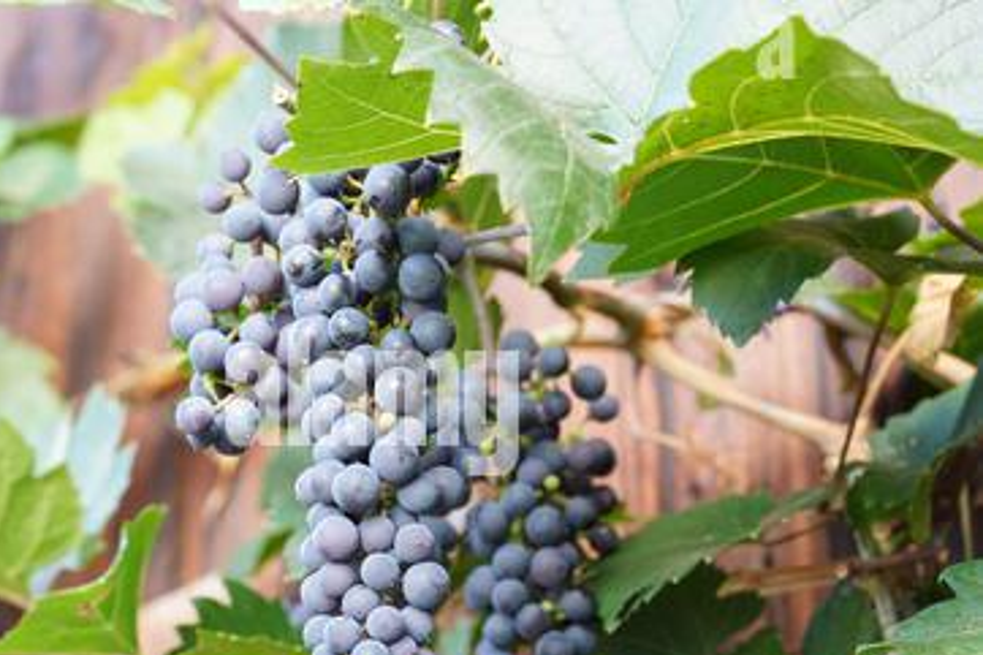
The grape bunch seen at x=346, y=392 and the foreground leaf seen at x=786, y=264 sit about one hundred fifty-four millimetres from each other.
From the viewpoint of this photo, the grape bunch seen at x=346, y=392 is nine hundred millimetres away.
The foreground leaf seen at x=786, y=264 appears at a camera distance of nine hundred fifty-four millimetres.
